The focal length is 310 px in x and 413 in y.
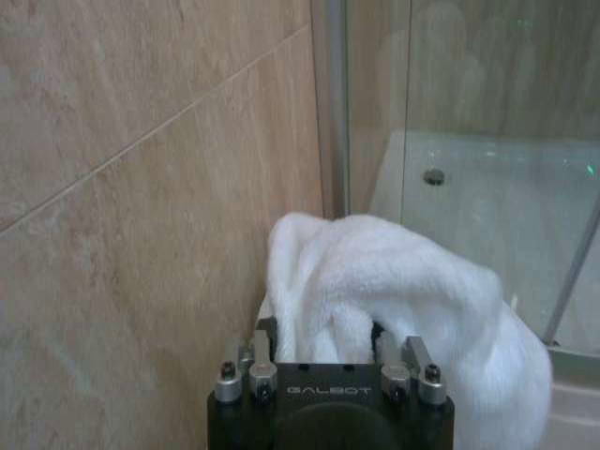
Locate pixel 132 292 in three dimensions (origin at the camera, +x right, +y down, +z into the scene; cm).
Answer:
(-11.5, 3.3, 20.6)

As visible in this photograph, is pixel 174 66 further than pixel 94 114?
Yes

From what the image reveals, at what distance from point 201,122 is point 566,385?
0.687m

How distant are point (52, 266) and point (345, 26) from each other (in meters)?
0.419

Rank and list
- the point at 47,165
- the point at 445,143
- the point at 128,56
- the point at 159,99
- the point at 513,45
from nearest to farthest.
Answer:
the point at 47,165, the point at 128,56, the point at 159,99, the point at 513,45, the point at 445,143

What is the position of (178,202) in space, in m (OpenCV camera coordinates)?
(-0.096, -0.015, 0.235)

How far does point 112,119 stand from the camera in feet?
0.595

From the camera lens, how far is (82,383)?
0.590 feet

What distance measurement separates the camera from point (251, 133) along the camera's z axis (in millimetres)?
321

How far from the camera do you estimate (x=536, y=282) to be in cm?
50.3

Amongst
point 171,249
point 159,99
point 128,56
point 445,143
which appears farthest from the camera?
point 445,143

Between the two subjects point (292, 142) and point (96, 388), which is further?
point (292, 142)

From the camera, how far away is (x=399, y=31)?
1.428ft

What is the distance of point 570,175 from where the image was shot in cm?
42.5

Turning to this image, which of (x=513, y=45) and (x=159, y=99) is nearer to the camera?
(x=159, y=99)

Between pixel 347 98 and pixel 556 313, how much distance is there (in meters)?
0.443

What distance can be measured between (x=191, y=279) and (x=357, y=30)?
1.194 feet

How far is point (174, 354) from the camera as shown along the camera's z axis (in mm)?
248

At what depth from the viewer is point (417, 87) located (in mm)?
459

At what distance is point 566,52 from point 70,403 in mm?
557

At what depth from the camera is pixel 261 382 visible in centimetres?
11.8

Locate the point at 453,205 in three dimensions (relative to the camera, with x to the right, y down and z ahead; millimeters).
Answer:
(253, -28, 515)

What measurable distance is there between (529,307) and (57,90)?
65.4cm
